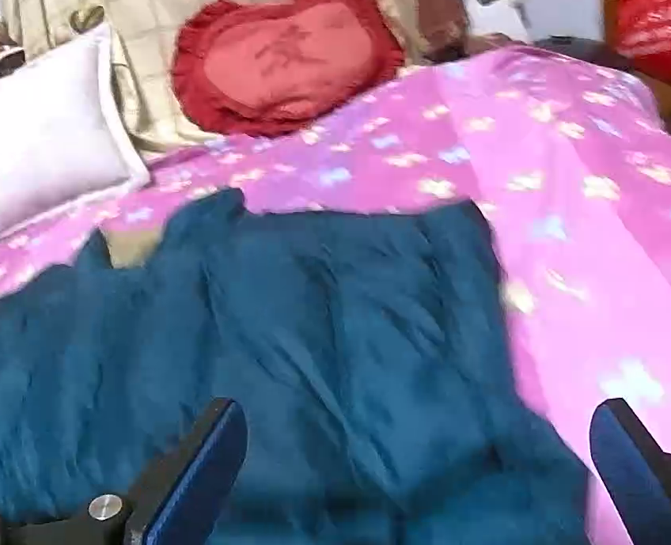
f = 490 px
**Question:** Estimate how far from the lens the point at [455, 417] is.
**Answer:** About 18.8 cm.

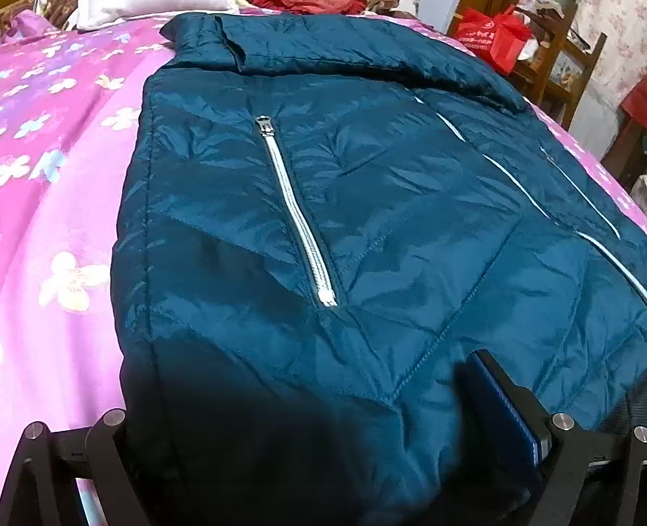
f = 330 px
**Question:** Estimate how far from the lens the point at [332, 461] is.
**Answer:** About 8.9 cm.

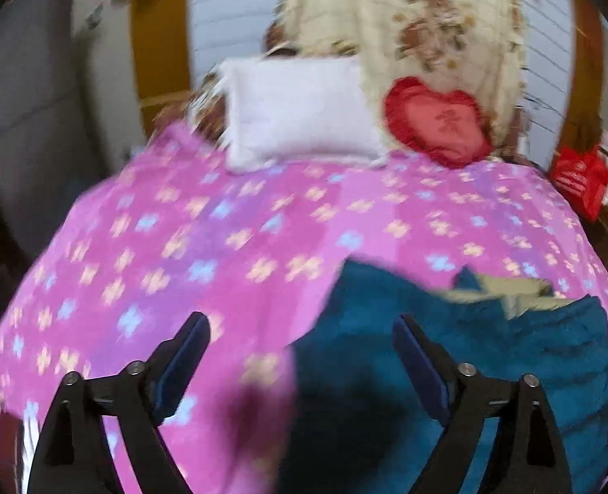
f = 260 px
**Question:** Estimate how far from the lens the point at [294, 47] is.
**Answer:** About 61.0 cm.

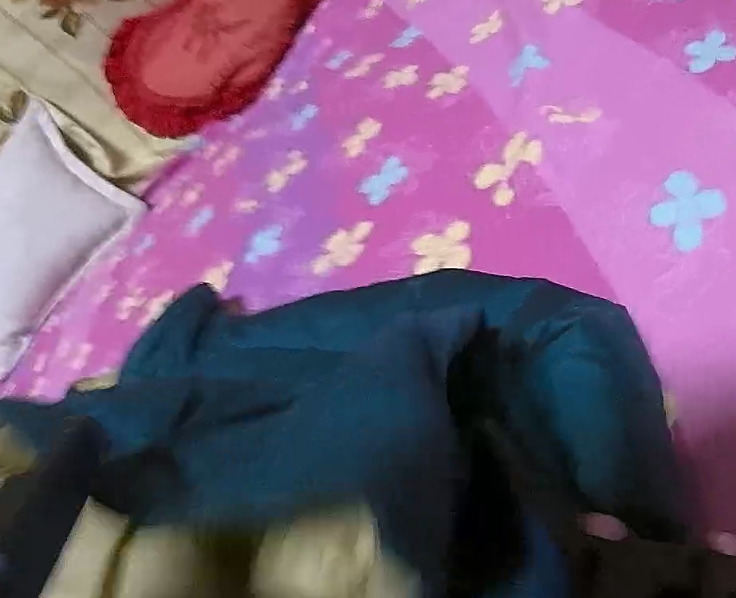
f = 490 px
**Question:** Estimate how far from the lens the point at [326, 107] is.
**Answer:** About 46.8 cm.

